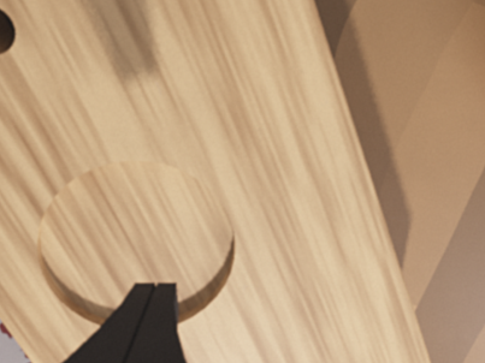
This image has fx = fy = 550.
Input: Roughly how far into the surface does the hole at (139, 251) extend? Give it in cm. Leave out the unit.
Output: 0.4
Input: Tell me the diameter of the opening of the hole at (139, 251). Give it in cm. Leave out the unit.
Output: 4.9
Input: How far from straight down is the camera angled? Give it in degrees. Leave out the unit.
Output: 22
